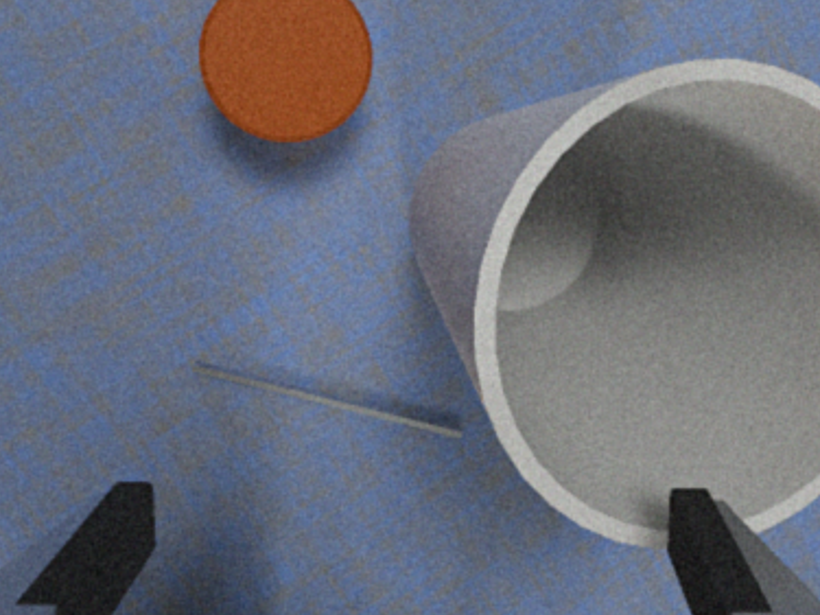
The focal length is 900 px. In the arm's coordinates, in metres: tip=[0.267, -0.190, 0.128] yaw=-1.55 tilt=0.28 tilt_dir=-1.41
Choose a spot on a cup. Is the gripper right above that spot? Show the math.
Cup: pixel (674, 289)
Spot straight below the gripper: (332, 339)
Error right in the image ≈ 0.071 m
Error up in the image ≈ 0.019 m
Image right, in the arm's axes = (cos(yaw), sin(yaw)) = (cos(-1.55), sin(-1.55)) = (0.021, -1.000)
Image up, in the arm's axes = (-sin(yaw), cos(yaw)) = (1.000, 0.021)
Move = error right * image right + error up * image up = 0.071 * (0.021, -1.000) + 0.019 * (1.000, 0.021) = (0.020, -0.071) m
Goal = tip + move = (0.267, -0.190) + (0.020, -0.071) = (0.287, -0.261) m
Distance to move = sqrt(0.020^2 + (-0.071)^2) = 0.074 m
Lined up (within 0.02 m)? 0.074 >= 0.02, so no
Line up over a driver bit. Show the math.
Driver bit: pixel (324, 399)
Spot straight below the gripper: (332, 339)
Error right in the image ≈ -0.002 m
Error up in the image ≈ -0.014 m
Image right, in the arm's axes = (cos(yaw), sin(yaw)) = (cos(-1.55), sin(-1.55)) = (0.021, -1.000)
Image up, in the arm's axes = (-sin(yaw), cos(yaw)) = (1.000, 0.021)
Move = error right * image right + error up * image up = -0.002 * (0.021, -1.000) + (-0.014) * (1.000, 0.021) = (-0.014, 0.002) m
Goal = tip + move = (0.267, -0.190) + (-0.014, 0.002) = (0.253, -0.188) m
Distance to move = sqrt((-0.014)^2 + 0.002^2) = 0.014 m
Lined up before moving (within 0.02 m)? 0.014 < 0.02, so yes
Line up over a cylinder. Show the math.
Cylinder: pixel (285, 55)
Spot straight below the gripper: (332, 339)
Error right in the image ≈ -0.013 m
Error up in the image ≈ 0.069 m
Image right, in the arm's axes = (cos(yaw), sin(yaw)) = (cos(-1.55), sin(-1.55)) = (0.021, -1.000)
Image up, in the arm's axes = (-sin(yaw), cos(yaw)) = (1.000, 0.021)
Move = error right * image right + error up * image up = -0.013 * (0.021, -1.000) + 0.069 * (1.000, 0.021) = (0.069, 0.014) m
Goal = tip + move = (0.267, -0.190) + (0.069, 0.014) = (0.336, -0.176) m
Distance to move = sqrt(0.069^2 + 0.014^2) = 0.070 m
Lined up before moving (within 0.02 m)? 0.070 >= 0.02, so no
